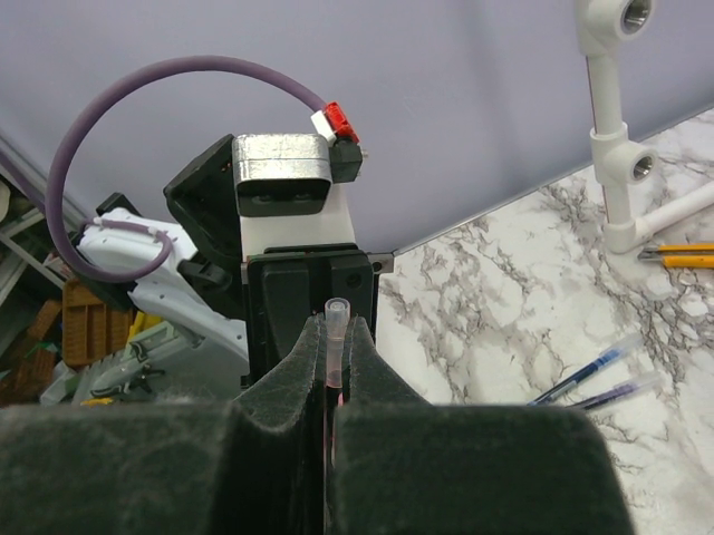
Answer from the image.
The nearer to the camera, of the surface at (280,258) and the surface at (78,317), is the surface at (280,258).
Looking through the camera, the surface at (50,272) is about 223.3 cm away.
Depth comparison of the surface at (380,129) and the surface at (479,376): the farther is the surface at (380,129).
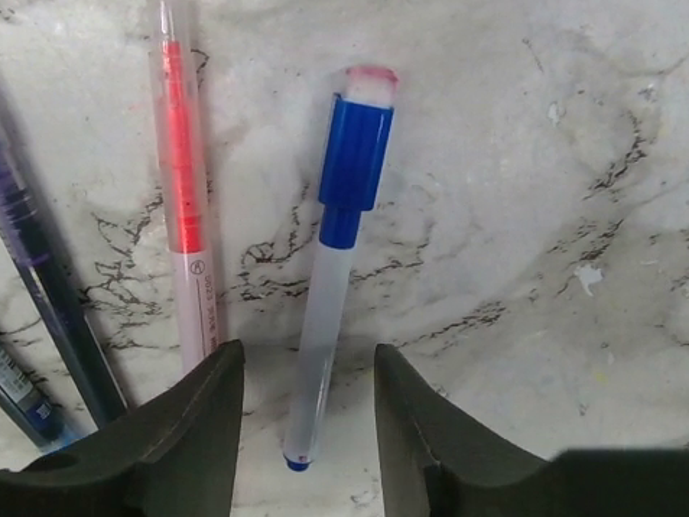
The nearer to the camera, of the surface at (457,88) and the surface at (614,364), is the surface at (457,88).
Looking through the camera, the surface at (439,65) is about 12.7 cm away.
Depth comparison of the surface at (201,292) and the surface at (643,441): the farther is the surface at (643,441).
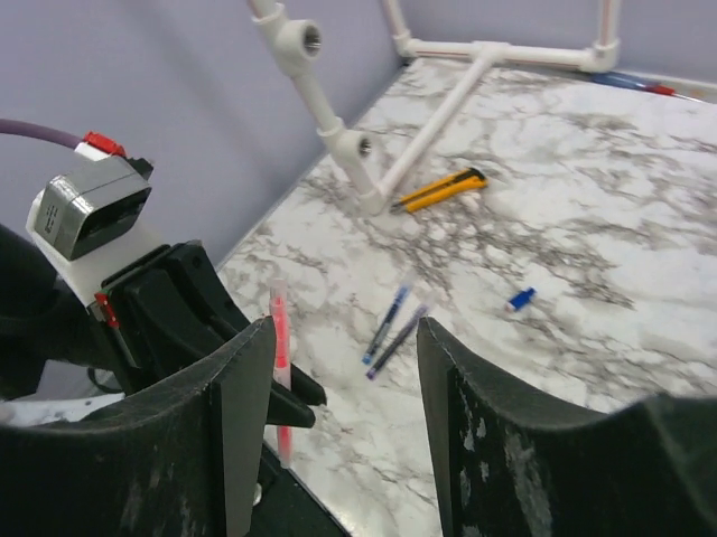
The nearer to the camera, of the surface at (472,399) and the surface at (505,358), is the surface at (472,399).
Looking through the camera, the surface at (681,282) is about 47.4 cm away.
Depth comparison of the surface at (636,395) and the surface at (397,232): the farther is the surface at (397,232).
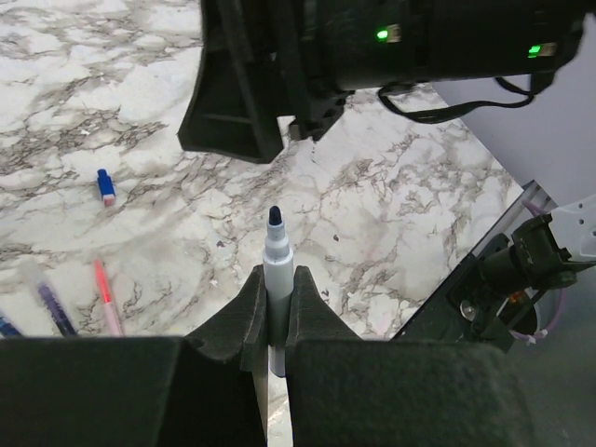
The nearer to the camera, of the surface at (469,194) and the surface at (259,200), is the surface at (259,200).
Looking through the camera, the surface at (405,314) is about 47.0 cm away.
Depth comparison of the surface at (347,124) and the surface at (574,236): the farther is the surface at (347,124).
